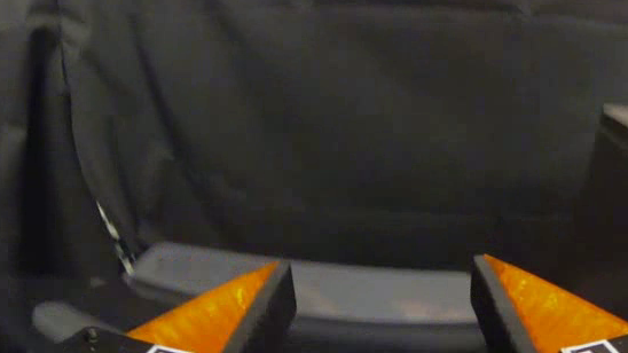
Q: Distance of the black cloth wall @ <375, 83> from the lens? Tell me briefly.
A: 52.6 cm, roughly.
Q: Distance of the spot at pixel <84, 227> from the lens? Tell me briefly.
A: 69.9 cm, roughly.
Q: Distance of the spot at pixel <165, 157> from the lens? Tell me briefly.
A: 73.0 cm, roughly.
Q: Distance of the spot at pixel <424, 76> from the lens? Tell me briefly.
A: 50.0 cm, roughly.
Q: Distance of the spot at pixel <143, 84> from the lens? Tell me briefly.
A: 66.7 cm, roughly.
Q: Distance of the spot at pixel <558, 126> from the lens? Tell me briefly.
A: 47.6 cm, roughly.
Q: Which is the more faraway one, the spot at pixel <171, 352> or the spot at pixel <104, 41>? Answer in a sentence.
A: The spot at pixel <104, 41> lies farther out.
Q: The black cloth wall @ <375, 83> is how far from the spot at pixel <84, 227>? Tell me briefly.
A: About 68.4 cm.
